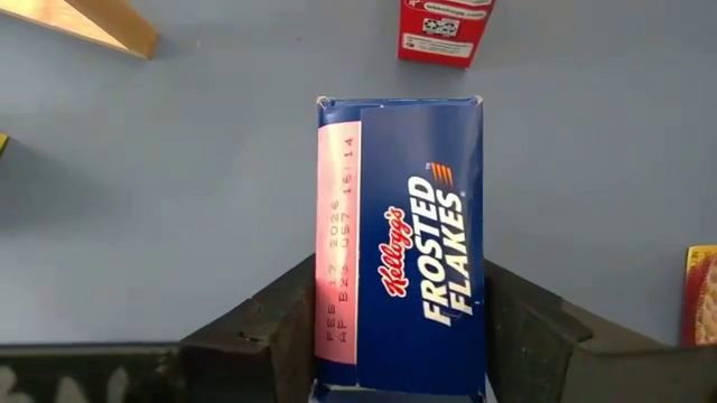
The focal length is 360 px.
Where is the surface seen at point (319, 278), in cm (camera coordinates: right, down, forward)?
(-1.0, 1.7, 8.7)

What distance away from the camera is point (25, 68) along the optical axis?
0.852 feet

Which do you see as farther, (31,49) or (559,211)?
(31,49)

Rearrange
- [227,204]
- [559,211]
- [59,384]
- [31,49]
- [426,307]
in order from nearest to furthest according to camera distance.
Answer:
[59,384] → [426,307] → [559,211] → [227,204] → [31,49]

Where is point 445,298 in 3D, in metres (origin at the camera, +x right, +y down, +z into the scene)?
(0.019, 0.021, 0.080)

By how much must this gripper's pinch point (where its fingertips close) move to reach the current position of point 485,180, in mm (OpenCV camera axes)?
(64, -34, 107)

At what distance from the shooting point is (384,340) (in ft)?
0.265

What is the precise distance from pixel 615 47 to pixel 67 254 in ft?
1.223

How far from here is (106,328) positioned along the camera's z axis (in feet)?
0.756

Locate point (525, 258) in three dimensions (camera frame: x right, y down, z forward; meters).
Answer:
(0.095, 0.030, 0.210)

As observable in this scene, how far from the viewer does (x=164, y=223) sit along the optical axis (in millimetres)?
235

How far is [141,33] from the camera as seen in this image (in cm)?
23.3

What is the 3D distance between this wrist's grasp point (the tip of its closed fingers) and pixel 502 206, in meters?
0.129

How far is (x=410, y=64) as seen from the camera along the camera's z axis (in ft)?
0.751

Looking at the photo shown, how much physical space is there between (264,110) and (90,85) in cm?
13.1

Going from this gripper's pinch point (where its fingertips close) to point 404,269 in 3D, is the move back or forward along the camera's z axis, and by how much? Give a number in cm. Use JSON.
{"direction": "back", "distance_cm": 2.8}

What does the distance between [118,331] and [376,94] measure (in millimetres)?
224

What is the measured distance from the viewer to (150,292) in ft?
0.756

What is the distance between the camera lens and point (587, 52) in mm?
218

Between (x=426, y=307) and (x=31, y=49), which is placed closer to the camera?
(x=426, y=307)

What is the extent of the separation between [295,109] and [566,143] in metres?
0.168

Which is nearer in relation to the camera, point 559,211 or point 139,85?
point 559,211

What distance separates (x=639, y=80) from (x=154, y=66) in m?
0.311

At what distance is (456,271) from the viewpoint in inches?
3.17

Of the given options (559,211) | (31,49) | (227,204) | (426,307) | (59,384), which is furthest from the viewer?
(31,49)

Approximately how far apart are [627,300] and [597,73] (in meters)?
0.134

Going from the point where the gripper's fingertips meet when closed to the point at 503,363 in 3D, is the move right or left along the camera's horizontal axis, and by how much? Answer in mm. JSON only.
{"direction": "right", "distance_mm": 21}
